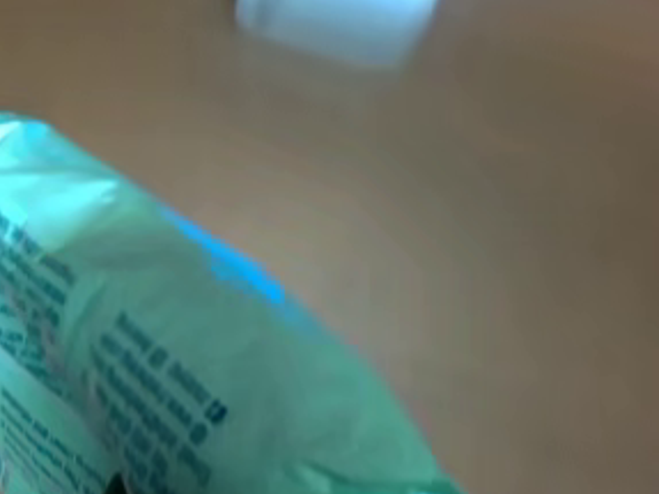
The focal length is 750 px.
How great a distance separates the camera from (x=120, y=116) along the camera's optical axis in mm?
354

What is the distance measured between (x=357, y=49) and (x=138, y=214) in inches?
12.46

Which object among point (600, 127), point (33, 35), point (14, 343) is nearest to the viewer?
point (14, 343)

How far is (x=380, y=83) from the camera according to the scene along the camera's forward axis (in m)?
0.392

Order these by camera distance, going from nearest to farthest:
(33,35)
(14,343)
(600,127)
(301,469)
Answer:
(301,469), (14,343), (33,35), (600,127)

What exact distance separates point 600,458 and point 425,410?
87 millimetres

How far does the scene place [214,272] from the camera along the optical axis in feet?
0.285

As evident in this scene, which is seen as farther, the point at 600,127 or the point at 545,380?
the point at 600,127

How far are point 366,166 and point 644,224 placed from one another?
0.483ft

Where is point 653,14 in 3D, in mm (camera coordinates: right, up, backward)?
(175, 128, -443)

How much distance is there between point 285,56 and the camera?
38.3cm

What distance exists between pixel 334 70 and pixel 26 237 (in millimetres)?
314

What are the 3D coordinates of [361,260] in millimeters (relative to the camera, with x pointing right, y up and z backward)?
(14, -7, -368)

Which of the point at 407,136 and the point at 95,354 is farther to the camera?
the point at 407,136

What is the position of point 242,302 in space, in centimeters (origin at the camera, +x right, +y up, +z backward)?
(-1.0, -0.6, -8.4)

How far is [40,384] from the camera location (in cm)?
9.2

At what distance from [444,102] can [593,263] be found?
110 millimetres

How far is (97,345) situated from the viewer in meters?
0.081

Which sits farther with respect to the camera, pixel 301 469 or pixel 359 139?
pixel 359 139

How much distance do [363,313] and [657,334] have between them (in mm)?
149

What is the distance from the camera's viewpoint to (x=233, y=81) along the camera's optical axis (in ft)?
1.222

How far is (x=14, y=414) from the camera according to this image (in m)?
0.098

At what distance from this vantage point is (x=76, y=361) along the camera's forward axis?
0.271 feet
